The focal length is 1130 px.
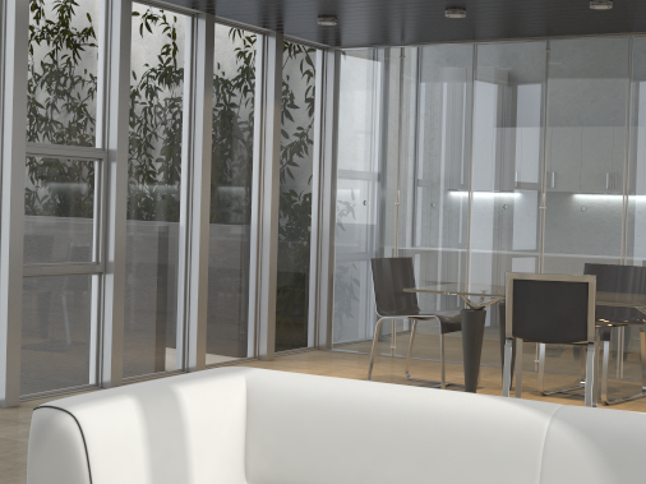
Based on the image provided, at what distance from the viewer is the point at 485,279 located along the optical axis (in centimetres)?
933

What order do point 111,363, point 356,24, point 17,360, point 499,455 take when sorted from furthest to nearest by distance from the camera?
point 356,24 > point 111,363 > point 17,360 > point 499,455

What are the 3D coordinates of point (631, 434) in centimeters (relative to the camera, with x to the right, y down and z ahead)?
(86, 54, 310)

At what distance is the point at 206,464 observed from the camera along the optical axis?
3570mm

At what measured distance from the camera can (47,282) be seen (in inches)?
293

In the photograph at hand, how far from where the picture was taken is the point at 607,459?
3.11 meters

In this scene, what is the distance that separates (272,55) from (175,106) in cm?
121

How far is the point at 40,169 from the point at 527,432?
4849 millimetres

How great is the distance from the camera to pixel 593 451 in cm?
313

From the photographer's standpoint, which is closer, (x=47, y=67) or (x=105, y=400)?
(x=105, y=400)

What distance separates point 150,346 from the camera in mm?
8311

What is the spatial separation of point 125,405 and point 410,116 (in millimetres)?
6599

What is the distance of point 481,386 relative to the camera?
8.26m

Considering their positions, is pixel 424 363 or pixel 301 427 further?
pixel 424 363

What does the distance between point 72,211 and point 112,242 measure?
36cm

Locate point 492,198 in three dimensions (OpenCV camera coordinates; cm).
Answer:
(140, -36, 928)

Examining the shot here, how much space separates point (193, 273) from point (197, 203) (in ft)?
1.73

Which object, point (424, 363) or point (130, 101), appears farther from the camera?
point (424, 363)

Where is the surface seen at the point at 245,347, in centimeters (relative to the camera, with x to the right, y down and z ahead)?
(-62, 86, 931)

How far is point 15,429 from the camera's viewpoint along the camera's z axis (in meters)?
6.39

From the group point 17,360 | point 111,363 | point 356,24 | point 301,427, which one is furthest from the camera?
point 356,24

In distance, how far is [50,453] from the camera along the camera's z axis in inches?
127

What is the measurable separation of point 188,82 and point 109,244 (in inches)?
58.5
